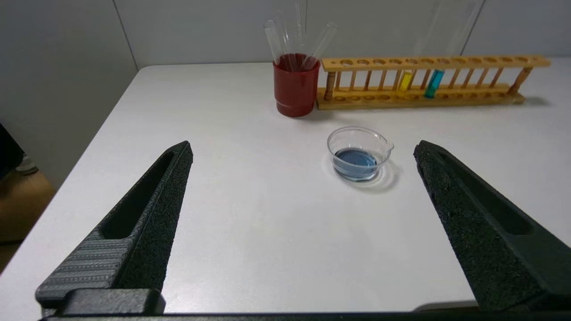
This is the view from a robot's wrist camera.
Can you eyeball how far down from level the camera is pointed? 44 degrees
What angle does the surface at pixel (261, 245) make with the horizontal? 0 degrees
